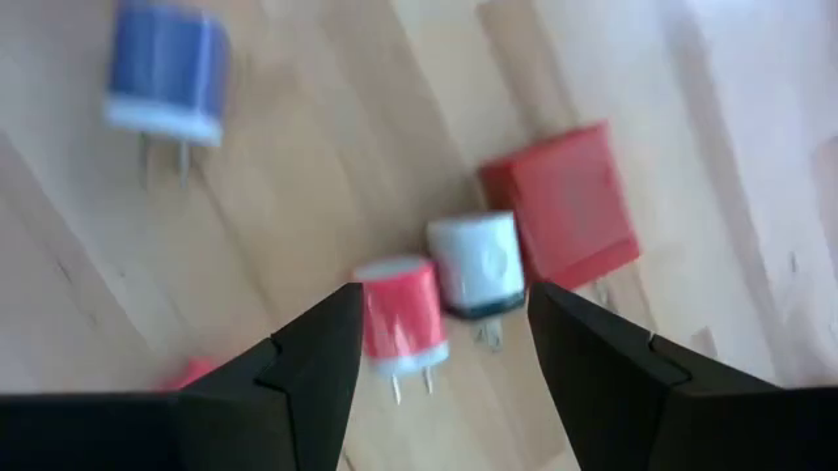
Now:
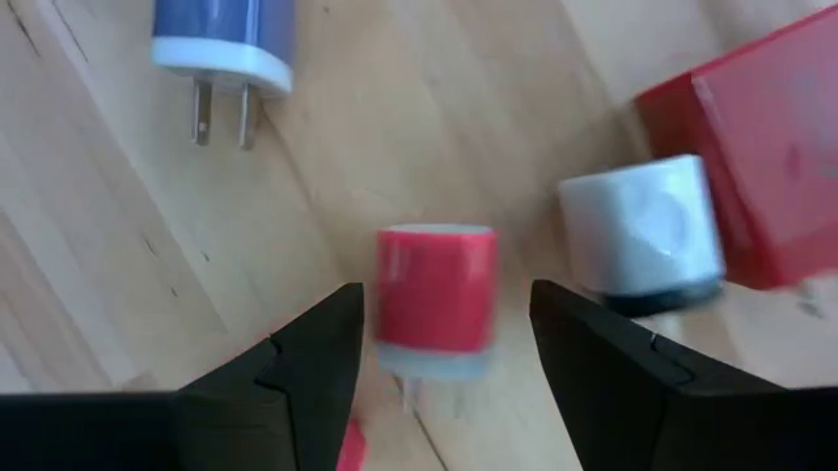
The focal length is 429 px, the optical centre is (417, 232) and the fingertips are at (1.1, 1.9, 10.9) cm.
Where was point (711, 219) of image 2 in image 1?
[519, 256]
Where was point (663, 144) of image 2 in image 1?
[494, 202]
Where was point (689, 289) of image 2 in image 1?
[506, 301]
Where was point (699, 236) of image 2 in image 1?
[512, 267]
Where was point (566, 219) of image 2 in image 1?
[432, 251]
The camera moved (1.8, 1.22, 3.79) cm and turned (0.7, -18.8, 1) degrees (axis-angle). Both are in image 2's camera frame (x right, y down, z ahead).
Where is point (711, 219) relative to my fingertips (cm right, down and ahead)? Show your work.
Match in image 1: (519, 256)
Lens distortion: small
Without the rotation = (519, 256) rotated by (-0.7, 18.8, -1) degrees = (688, 262)
Parallax in y = 262 - 219 = 43 px
Pixels from centre = 262 - 232 = 30 px
Depth = (focal length · move down - pixels from centre · move ahead) / parallax = (429 · 1.22 - 30 · 3.79) / 43 = (523.38 - 113.7) / 43 = 409.68 / 43 = 9.5 cm
Right of the camera = (x - centre x) · depth / focal length = (711 - 417) · 9.5 / 429 = 6.5 cm
Down from the camera = (y - centre y) · depth / focal length = (219 - 232) · 9.5 / 429 = -0.3 cm
Offset = (right, down, depth) - fingertips = (6.5, -0.3, 9.5) - (1.1, 1.9, 10.9) = (5.4, -2.2, -1.4) cm
Is that point where the fingertips would close? no
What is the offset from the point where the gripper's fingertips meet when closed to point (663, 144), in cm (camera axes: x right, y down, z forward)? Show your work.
Match in image 1: (494, 202)
Lens distortion: small
Without the rotation = (494, 202) rotated by (-0.7, 18.8, -1) degrees = (654, 201)
Parallax in y = 201 - 144 = 57 px
Pixels from centre = 201 - 232 = -31 px
Depth = (focal length · move down - pixels from centre · move ahead) / parallax = (429 · 1.22 - (-31) · 3.79) / 57 = (523.38 - (-117.49)) / 57 = 640.87 / 57 = 11.2 cm
Right of the camera = (x - centre x) · depth / focal length = (663 - 417) · 11.2 / 429 = 6.4 cm
Down from the camera = (y - centre y) · depth / focal length = (144 - 232) · 11.2 / 429 = -2.3 cm
Offset = (right, down, depth) - fingertips = (6.4, -2.3, 11.2) - (1.1, 1.9, 10.9) = (5.3, -4.2, 0.3) cm
Is that point where the fingertips would close? no
